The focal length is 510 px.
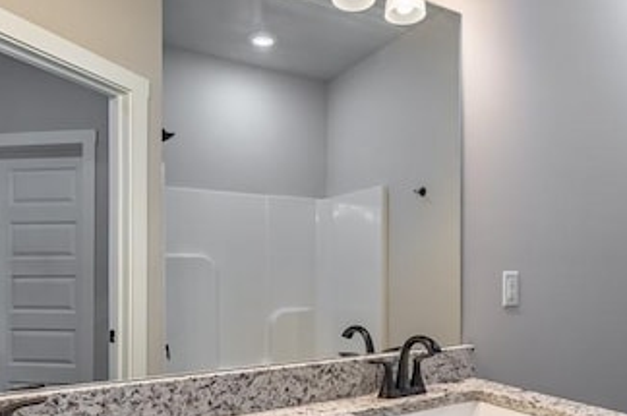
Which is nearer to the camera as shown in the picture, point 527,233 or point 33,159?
point 33,159

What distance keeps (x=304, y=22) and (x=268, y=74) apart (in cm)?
19

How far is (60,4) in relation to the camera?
114 cm

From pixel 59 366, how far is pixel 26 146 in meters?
0.44

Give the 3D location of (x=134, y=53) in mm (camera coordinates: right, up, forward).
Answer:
(-393, 332, 1214)

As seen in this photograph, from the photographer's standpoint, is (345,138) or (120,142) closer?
(120,142)

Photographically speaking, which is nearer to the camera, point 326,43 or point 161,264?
point 161,264

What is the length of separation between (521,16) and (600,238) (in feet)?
2.81

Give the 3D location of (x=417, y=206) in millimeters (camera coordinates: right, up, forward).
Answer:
(323, -2, 1578)

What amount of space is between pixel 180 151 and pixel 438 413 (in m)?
0.93

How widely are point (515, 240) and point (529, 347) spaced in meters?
0.37

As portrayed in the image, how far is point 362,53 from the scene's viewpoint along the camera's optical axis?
1.55m

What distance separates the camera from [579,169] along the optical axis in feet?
6.14

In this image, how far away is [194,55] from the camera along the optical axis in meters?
1.28

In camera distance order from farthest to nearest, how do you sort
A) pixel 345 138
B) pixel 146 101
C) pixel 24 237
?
pixel 345 138, pixel 146 101, pixel 24 237

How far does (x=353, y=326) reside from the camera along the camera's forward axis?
1417 mm

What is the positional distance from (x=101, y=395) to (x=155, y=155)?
0.53m

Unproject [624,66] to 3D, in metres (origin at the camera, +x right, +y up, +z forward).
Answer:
(1.24, 0.55, 2.06)

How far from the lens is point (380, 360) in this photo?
136 cm

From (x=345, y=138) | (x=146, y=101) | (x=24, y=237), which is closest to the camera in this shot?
(x=24, y=237)

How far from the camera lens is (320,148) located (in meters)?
1.44

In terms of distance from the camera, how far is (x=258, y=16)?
1.38 metres

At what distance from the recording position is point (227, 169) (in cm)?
129
